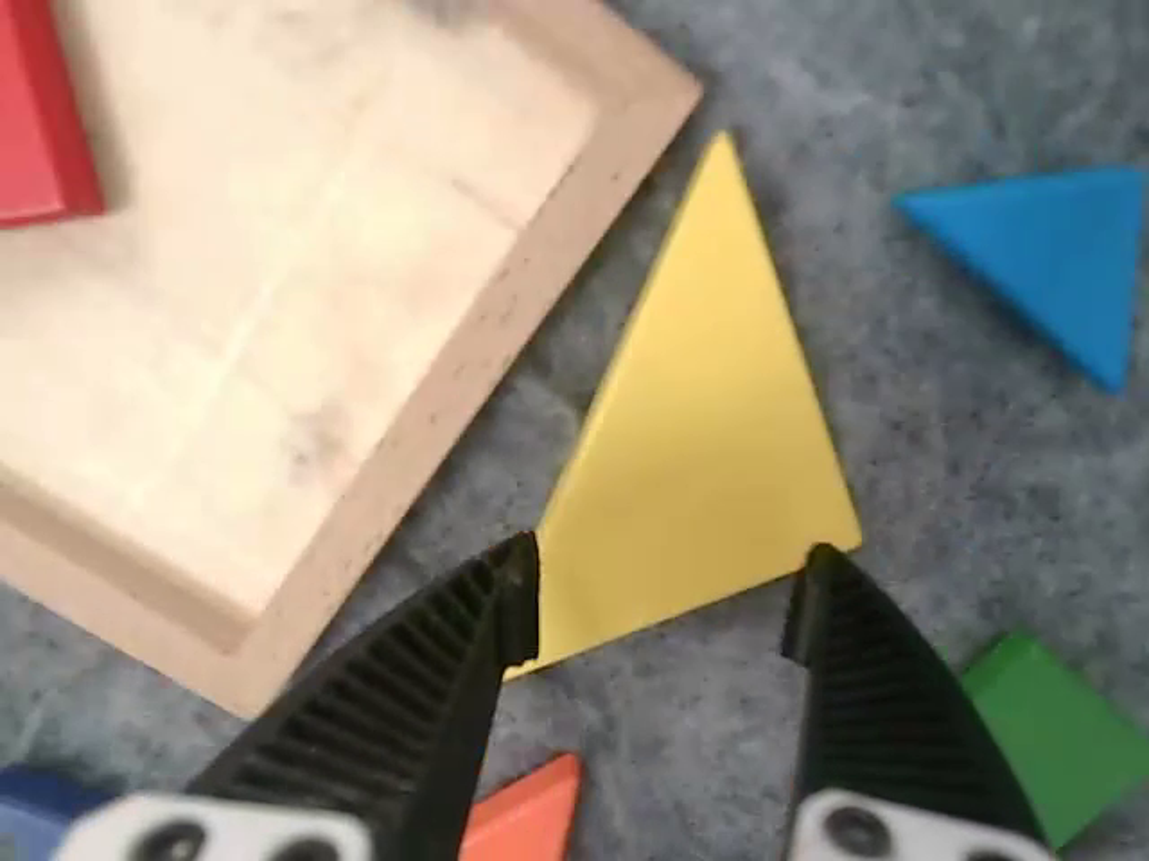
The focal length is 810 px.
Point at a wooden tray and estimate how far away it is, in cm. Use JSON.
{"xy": [361, 192], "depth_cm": 29.2}
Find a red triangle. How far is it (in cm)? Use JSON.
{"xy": [521, 824], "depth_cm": 34.8}
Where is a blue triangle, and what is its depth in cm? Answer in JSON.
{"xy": [1051, 241], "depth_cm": 26.7}
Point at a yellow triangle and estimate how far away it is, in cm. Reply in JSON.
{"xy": [701, 488], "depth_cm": 30.6}
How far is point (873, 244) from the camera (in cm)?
30.4
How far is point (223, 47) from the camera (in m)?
0.281
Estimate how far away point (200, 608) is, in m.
0.329
